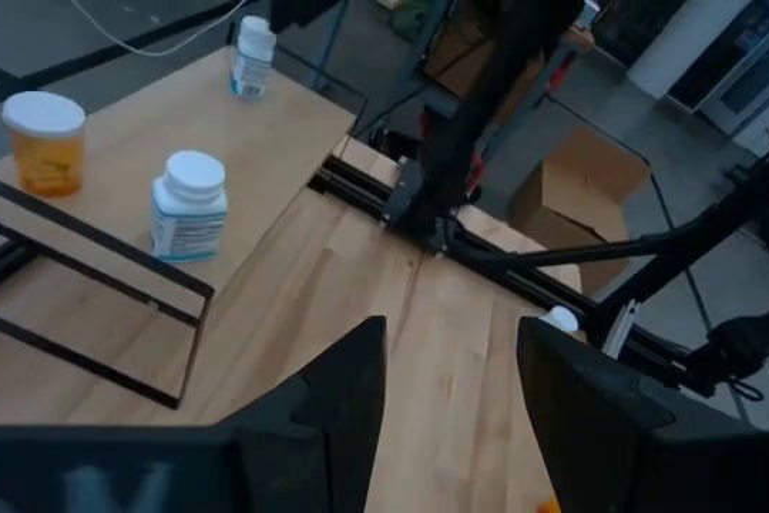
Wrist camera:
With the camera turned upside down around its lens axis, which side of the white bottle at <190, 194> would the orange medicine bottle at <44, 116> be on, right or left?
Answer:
right
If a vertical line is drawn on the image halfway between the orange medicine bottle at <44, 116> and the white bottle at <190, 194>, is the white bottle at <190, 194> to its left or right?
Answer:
right
